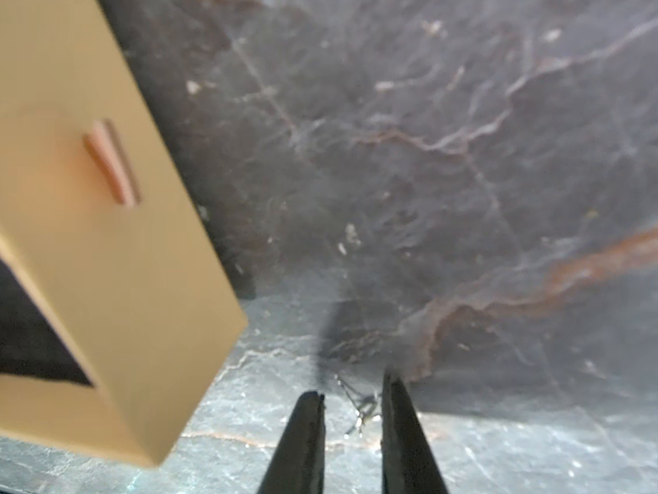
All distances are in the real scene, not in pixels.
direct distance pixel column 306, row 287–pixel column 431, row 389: 4 cm
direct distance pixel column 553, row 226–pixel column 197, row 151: 6 cm
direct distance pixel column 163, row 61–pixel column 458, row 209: 6 cm
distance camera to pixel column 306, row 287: 9 cm
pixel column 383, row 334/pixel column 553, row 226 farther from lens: Pixel column 383, row 334
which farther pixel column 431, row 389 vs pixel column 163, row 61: Pixel column 431, row 389
